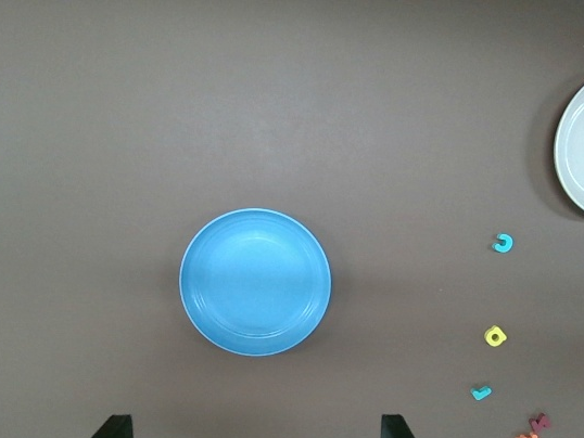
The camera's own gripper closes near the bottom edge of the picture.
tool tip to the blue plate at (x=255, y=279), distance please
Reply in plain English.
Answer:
Around 40.9 cm, I'd say.
